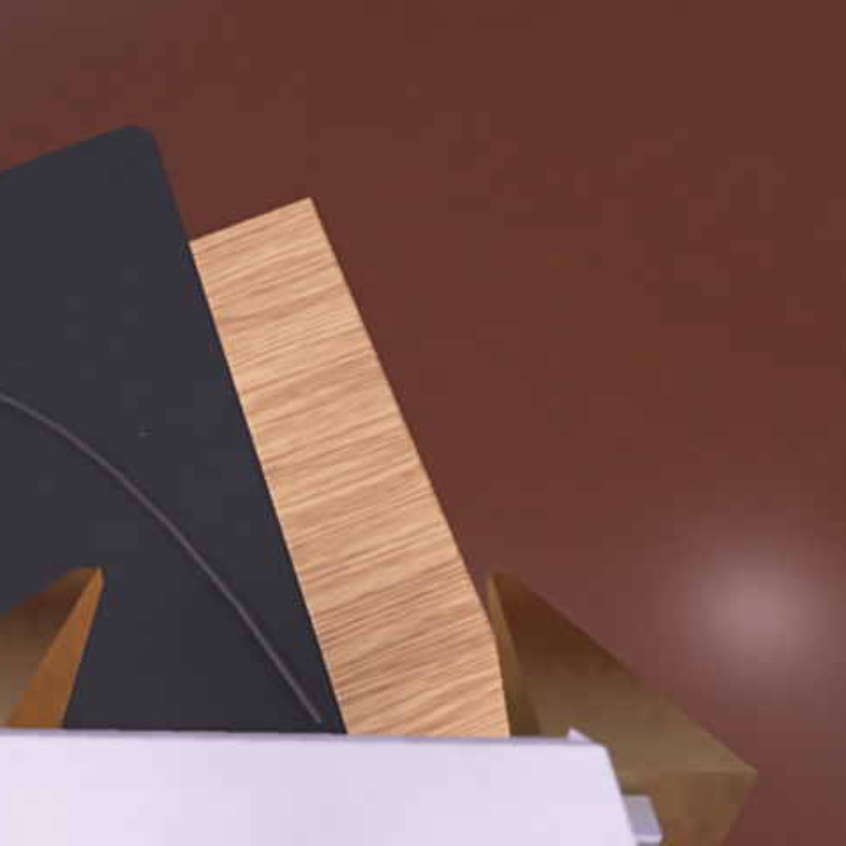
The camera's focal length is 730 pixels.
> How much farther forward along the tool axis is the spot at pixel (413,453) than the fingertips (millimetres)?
The spot at pixel (413,453) is 157 millimetres ahead.
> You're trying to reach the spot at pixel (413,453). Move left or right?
right
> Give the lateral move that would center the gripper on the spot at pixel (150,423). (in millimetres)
Just about 78 millimetres to the left.
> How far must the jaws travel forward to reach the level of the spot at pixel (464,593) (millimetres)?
Looks like 111 millimetres.
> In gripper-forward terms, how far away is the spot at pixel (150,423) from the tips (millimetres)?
174 millimetres forward.
